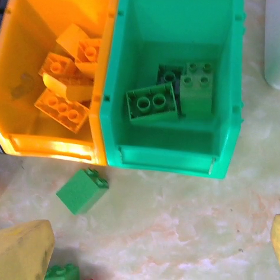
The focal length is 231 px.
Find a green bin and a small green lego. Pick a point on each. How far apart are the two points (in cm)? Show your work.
Green bin: at (167, 158), depth ≈ 22.5 cm
Small green lego: at (82, 190), depth ≈ 24.1 cm
Offset in the image plane ≈ 9.6 cm
Depth offset = 24.1 - 22.5 = 1.6 cm
Total distance = √(offset in the image plane² + depth offset²) = √(9.6² + 1.6²) = 9.7 cm
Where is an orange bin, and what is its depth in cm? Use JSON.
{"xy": [49, 147], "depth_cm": 24.4}
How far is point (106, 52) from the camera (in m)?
0.218
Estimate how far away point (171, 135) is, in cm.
27.1
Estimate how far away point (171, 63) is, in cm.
28.9
